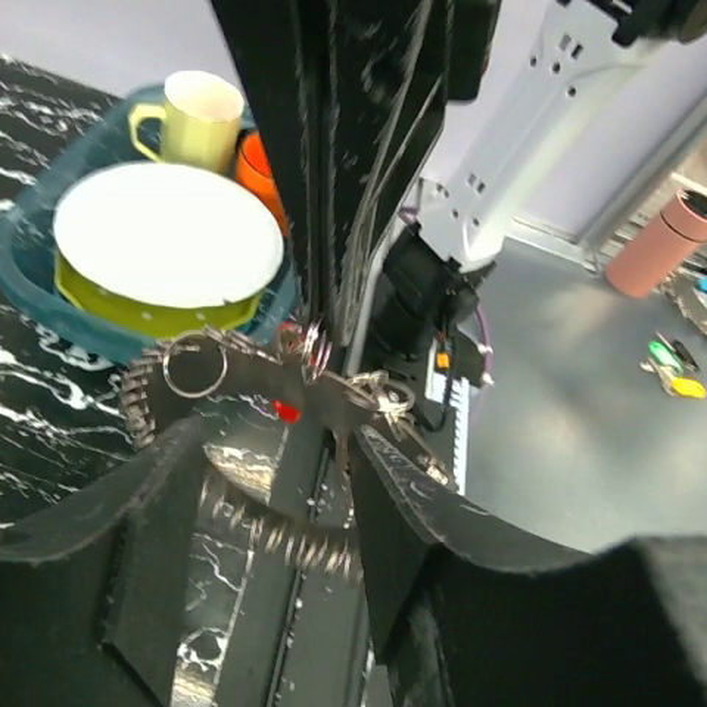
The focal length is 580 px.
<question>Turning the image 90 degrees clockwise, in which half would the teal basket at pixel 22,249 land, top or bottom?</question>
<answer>top</answer>
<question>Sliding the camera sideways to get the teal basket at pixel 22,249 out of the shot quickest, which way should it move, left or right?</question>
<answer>right</answer>
